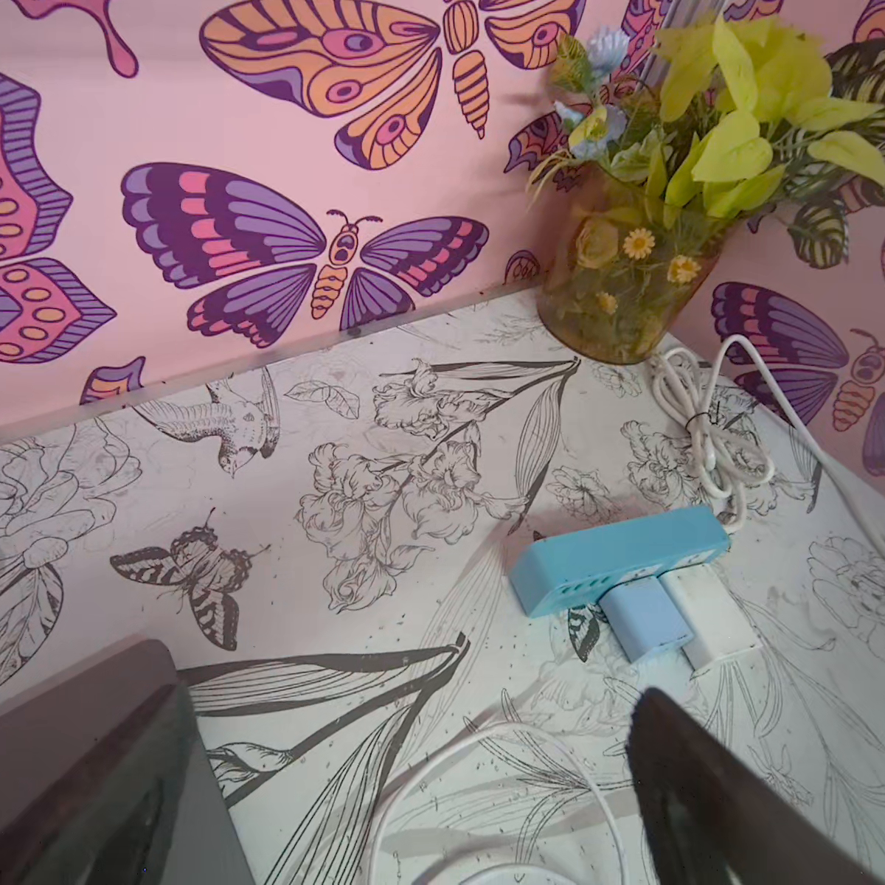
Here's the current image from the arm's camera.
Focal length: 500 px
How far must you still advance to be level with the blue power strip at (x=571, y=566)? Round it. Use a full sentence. The gripper's remaining advance to be level with the blue power strip is 18 cm.
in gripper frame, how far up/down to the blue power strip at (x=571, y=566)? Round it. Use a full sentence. The TCP, moving up or down in the gripper frame to center on the blue power strip at (x=571, y=566), needs to go 13 cm down.
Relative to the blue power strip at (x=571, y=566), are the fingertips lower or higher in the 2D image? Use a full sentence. In the 2D image, the fingertips appear lower than the blue power strip at (x=571, y=566).
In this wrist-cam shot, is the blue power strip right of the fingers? Yes
